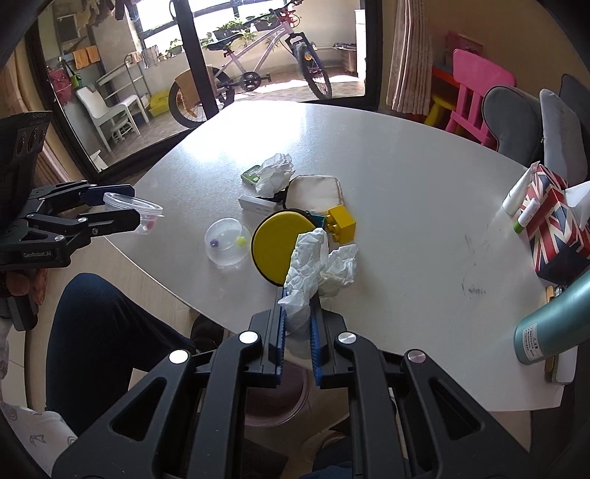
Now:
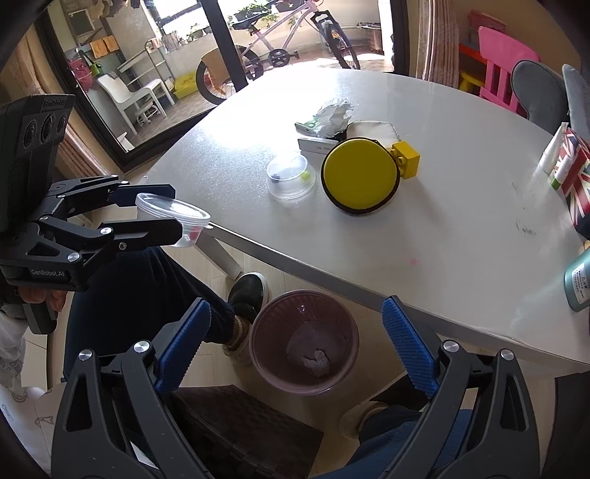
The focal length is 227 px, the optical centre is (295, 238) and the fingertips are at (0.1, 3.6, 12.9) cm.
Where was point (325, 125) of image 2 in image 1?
[265, 184]
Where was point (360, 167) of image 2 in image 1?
[285, 244]
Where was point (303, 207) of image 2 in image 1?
[238, 273]
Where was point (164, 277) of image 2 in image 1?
[126, 322]
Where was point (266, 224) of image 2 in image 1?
[203, 289]
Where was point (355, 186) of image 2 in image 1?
[281, 262]
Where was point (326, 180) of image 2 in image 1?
[255, 254]
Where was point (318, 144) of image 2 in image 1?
[257, 205]
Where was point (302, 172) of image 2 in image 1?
[238, 239]
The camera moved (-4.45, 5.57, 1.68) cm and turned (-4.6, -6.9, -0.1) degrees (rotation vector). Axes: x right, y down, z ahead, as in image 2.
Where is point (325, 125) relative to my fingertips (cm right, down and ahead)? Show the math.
Match in image 1: (265, 184)
Lens distortion: too large to triangulate
Depth ≈ 27.8 cm
Right of the camera ≈ 4.1 cm
Down from the camera ≈ -15.3 cm
Offset = (right, down, depth) − fingertips = (4.1, -15.3, 27.8) − (0.1, 3.6, 12.9) = (4.0, -18.9, 14.9) cm
If I closed now, would that point be between the fingertips? no
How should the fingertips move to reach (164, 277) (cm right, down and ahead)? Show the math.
Match in image 1: (126, 322)
Lens distortion: too large to triangulate
Depth ≈ 27.8 cm
Right of the camera ≈ -18.4 cm
Down from the camera ≈ 5.4 cm
Offset = (right, down, depth) − fingertips = (-18.4, 5.4, 27.8) − (0.1, 3.6, 12.9) = (-18.5, 1.8, 14.9) cm
If I closed now, would that point be between the fingertips? no
